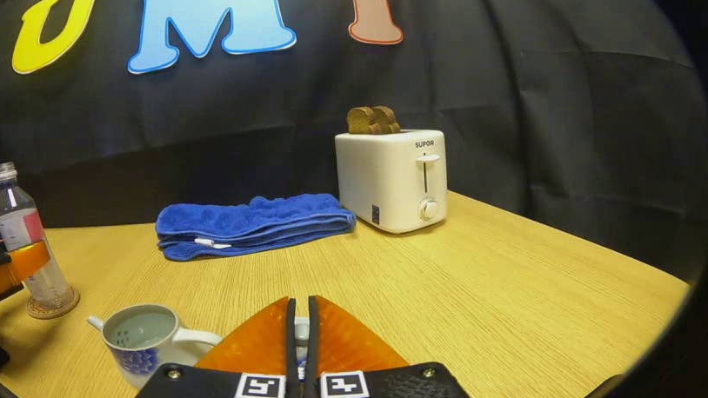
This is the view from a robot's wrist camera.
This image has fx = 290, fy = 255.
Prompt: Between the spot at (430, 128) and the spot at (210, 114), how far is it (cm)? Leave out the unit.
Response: 56.6

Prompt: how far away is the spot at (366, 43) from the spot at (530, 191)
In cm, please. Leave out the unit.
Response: 59.3

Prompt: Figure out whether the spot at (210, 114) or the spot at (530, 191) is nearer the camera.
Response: spot at (210, 114)

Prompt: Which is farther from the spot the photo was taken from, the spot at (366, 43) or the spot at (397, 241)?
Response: spot at (366, 43)

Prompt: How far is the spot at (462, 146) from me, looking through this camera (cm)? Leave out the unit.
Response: 71.1

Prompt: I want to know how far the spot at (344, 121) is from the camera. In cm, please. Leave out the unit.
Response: 63.7

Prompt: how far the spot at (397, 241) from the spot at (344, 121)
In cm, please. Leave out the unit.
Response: 36.9

